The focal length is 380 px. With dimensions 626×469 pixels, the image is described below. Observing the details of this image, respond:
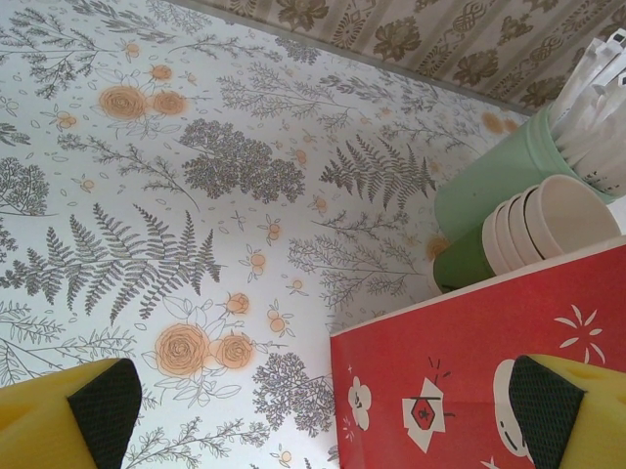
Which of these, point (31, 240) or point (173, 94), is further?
point (173, 94)

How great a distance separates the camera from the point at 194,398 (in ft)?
0.946

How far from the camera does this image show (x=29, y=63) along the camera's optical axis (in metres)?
0.343

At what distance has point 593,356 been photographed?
13.4 cm

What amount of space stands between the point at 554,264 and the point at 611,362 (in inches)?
1.55

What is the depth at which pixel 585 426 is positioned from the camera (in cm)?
6.9

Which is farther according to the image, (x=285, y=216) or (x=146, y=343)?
(x=285, y=216)

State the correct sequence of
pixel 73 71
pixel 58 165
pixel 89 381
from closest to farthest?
pixel 89 381, pixel 58 165, pixel 73 71

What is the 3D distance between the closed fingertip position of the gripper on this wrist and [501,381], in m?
0.117

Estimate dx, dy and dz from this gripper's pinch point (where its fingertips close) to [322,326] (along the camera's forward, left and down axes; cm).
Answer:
(25.5, -0.4, 5.0)

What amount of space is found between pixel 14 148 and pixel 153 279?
158 mm

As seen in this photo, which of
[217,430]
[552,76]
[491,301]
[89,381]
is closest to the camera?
[89,381]

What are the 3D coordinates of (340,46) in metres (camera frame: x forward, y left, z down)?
(0.536, -0.035, -0.267)

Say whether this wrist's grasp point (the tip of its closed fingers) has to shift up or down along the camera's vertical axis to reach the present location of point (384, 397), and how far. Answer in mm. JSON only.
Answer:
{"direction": "down", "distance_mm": 73}

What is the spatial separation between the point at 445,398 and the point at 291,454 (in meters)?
0.155

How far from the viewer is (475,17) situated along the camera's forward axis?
50.2cm

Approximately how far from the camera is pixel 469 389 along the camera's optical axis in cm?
18.9

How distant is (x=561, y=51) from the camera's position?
553 millimetres

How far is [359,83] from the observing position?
1.633ft

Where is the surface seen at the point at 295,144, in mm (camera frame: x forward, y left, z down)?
(419, 23, -100)

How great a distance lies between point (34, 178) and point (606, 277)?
14.90 inches

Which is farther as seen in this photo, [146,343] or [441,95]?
[441,95]

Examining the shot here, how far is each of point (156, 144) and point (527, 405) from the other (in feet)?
1.177

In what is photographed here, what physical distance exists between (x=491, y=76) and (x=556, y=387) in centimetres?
63.1

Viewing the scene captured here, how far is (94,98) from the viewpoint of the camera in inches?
13.88

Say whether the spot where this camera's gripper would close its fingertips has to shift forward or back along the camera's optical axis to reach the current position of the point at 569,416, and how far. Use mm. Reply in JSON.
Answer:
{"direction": "back", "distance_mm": 20}

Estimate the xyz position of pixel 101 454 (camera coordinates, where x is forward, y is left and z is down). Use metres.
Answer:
(0.080, 0.046, 0.047)
